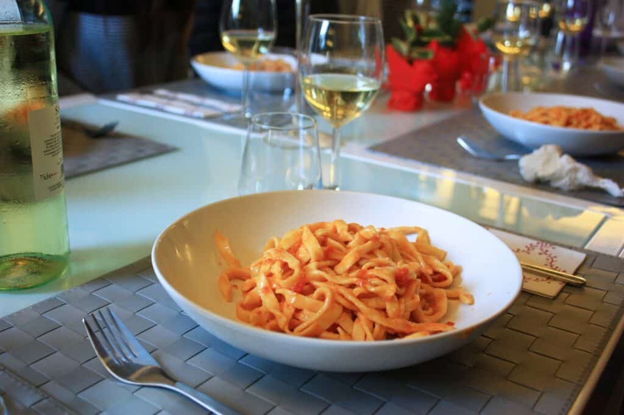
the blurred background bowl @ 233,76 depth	1421 millimetres
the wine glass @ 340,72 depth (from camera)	1030 millimetres
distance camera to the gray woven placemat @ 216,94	1472 millimetres
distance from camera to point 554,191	1065 millimetres
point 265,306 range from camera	722 millimetres
